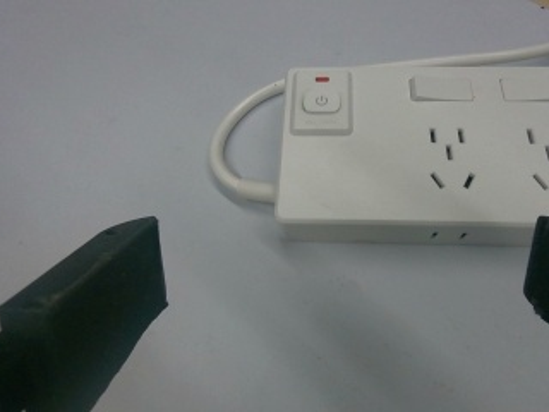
From this vantage point, how far off is the spot at pixel (417,98) in cm? Round it.
17 cm.
From this vantage point, how far off is the spot at pixel (251,212) in cm? Round it.
19 cm.
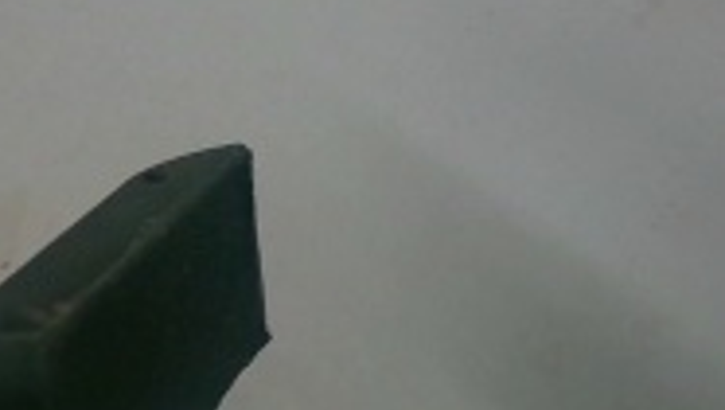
From this vantage point, how far off is the spot at pixel (454,83) in cm? Round it.
15 cm.
From this vantage point, how far off is the spot at pixel (610,33) in cm? Round it.
14 cm.
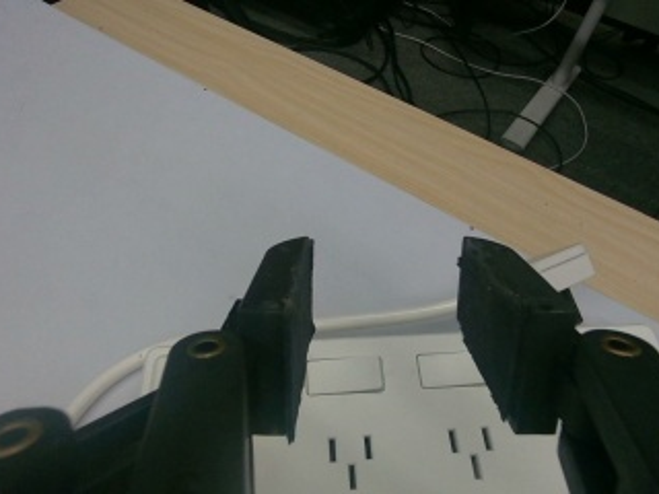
From this vantage point, how far off is the spot at pixel (287,184) in cm? Round it.
26 cm.
From this vantage point, how far off is the spot at pixel (23,398) in cm? Round it.
19 cm.
